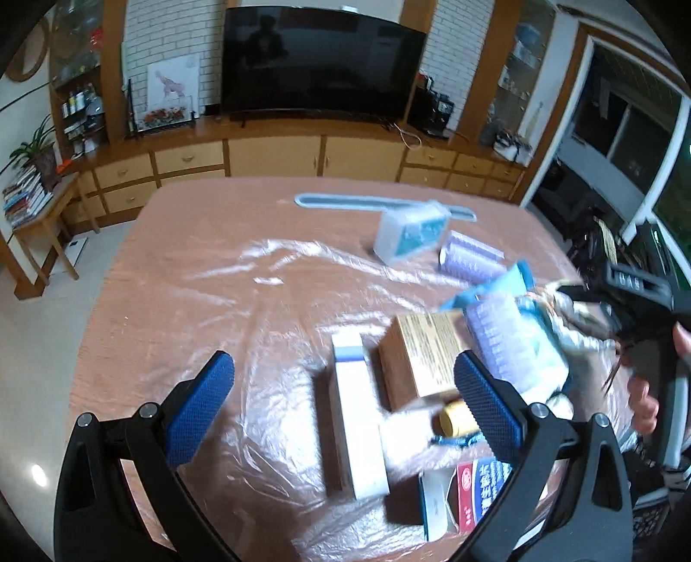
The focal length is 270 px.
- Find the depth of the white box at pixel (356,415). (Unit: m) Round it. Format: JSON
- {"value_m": 0.12}
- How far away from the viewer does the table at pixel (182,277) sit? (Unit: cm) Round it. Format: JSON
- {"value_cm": 21}
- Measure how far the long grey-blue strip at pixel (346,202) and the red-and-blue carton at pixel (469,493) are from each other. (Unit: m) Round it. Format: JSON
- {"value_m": 0.32}
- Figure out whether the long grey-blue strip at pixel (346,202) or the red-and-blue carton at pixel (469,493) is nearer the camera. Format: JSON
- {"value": "red-and-blue carton"}
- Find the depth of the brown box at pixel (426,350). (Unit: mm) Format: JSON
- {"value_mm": 155}
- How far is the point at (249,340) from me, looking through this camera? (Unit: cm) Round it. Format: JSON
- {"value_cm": 19}
